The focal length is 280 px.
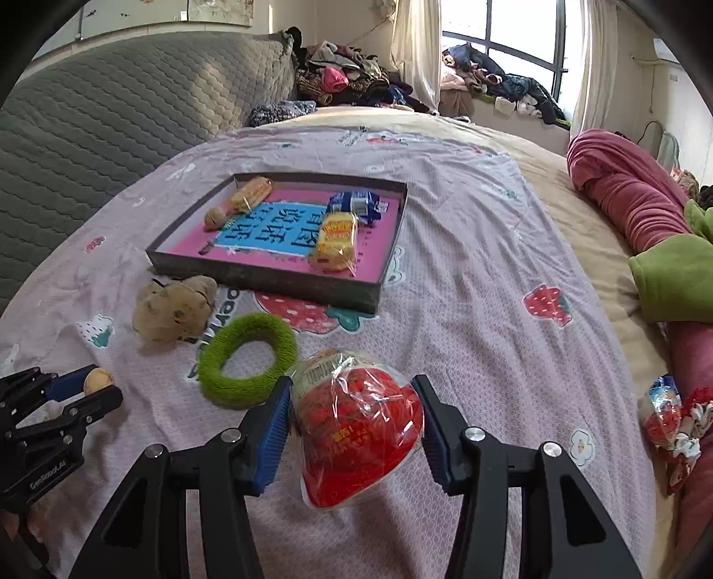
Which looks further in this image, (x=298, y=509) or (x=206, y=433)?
(x=206, y=433)

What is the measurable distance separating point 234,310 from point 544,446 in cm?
25.7

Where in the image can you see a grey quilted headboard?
[112,134]

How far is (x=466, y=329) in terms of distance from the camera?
22.2 centimetres

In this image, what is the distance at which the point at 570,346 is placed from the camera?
8.03 inches

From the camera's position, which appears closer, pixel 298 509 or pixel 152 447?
pixel 152 447

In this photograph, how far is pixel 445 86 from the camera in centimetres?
168.1

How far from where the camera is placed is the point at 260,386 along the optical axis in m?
0.168

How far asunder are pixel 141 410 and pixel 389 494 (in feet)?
0.644

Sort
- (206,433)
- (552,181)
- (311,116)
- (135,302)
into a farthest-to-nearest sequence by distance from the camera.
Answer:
1. (311,116)
2. (552,181)
3. (135,302)
4. (206,433)

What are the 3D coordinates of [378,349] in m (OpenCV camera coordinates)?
(0.019, 0.030, 0.214)

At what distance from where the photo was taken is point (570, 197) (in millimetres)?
510

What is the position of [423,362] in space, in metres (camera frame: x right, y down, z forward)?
(0.052, 0.039, 0.201)

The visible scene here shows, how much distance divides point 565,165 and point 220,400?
145.6 cm

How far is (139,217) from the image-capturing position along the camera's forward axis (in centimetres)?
38.7

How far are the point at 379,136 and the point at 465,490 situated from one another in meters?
0.814

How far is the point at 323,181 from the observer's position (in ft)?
1.301

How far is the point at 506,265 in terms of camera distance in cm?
28.5
